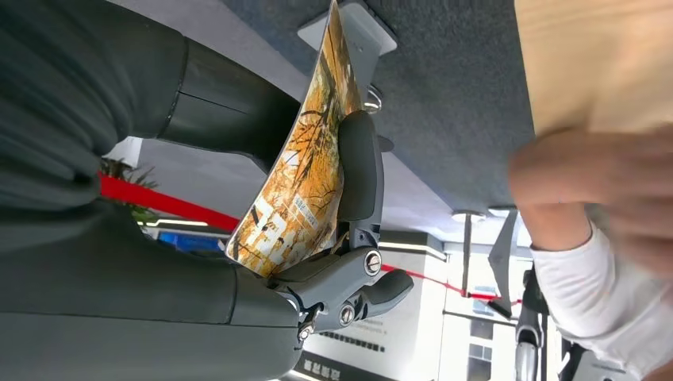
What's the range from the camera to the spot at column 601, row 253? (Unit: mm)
Approximately 521 mm.

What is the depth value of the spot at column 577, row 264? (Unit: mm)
Approximately 524 mm.

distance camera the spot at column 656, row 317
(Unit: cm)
Approximately 52.2 cm.

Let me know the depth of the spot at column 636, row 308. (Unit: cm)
Approximately 53.0 cm.

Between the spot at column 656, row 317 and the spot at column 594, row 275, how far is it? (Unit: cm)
Approximately 10.9 cm.

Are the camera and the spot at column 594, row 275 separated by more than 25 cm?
Yes.

